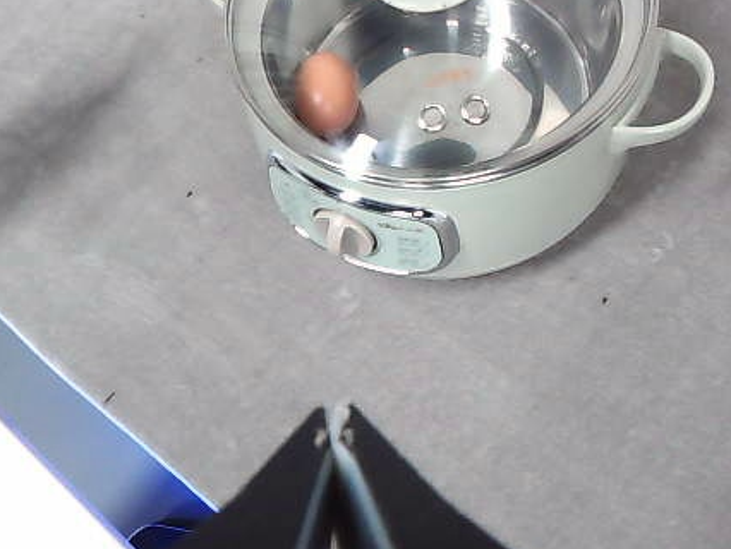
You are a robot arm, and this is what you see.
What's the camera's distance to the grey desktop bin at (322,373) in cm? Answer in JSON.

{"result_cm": null}

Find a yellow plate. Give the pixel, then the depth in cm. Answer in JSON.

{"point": null, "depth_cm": null}

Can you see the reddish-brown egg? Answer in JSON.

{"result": true}

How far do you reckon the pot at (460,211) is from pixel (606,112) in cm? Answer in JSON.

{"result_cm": 8.8}

